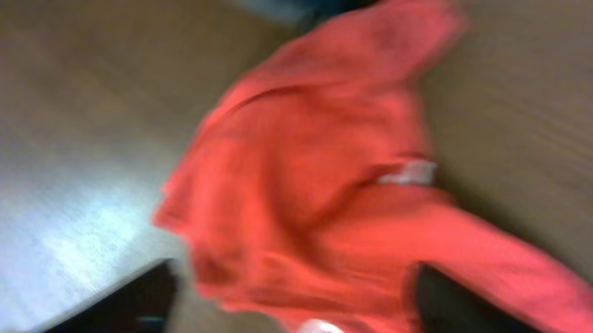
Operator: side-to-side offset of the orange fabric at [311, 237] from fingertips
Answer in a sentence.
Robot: Lining my fingers up with the orange fabric takes a sideways move of 1.2 centimetres right.
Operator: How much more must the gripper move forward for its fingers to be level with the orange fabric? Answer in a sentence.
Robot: To be level with the orange fabric, the gripper must still advance 9.8 centimetres.
